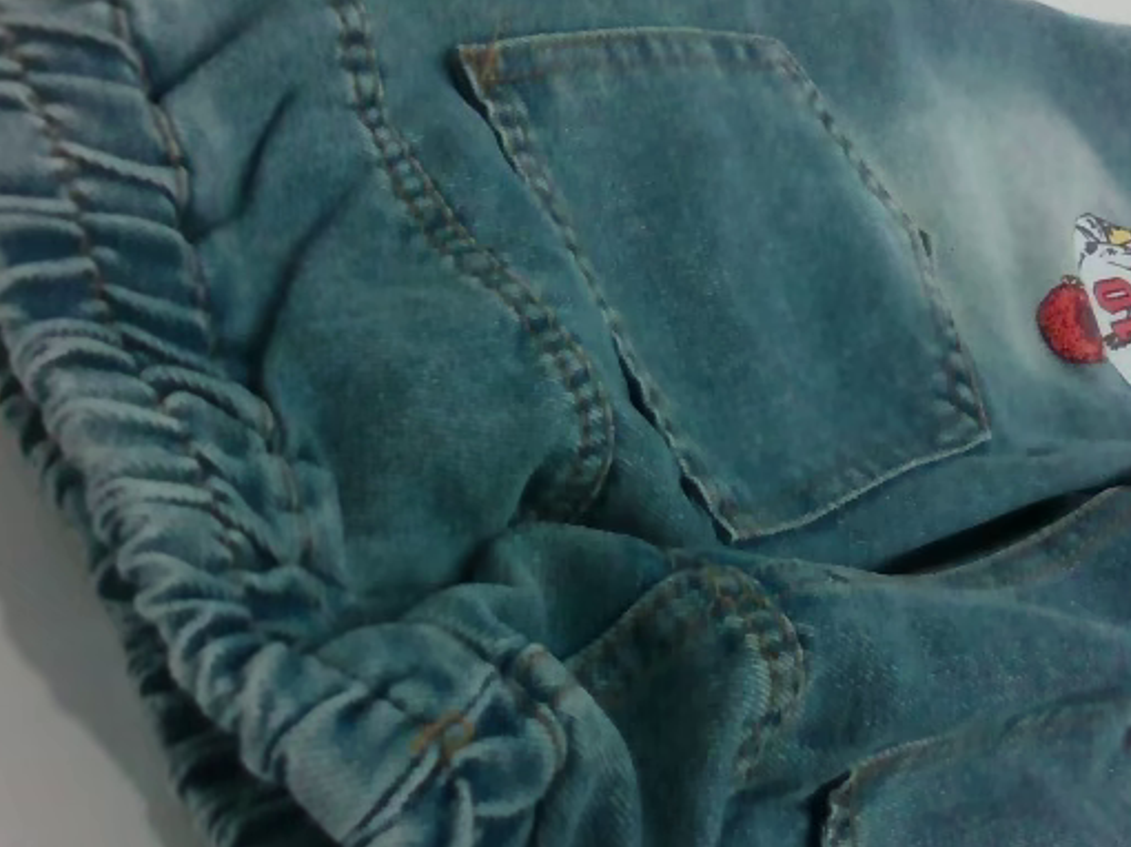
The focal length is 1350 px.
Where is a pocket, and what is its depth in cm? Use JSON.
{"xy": [757, 276], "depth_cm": 29.0}
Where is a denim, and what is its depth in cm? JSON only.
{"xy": [639, 582], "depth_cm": 21.9}
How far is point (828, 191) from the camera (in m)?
0.313
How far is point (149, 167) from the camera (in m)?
0.211
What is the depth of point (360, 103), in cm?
23.4
